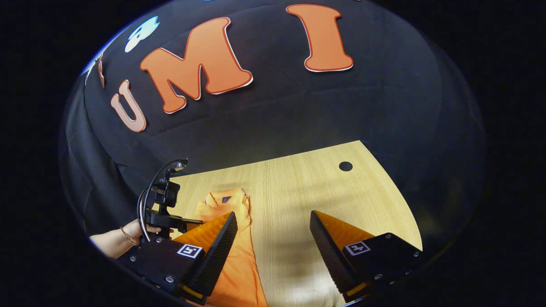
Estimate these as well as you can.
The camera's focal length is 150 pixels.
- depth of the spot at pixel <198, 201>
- It's about 53.7cm away.
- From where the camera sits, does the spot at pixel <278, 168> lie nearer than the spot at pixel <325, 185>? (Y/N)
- N.
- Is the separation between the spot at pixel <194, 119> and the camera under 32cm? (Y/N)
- N.
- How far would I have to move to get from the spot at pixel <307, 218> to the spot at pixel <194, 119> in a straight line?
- They're about 54.2cm apart.
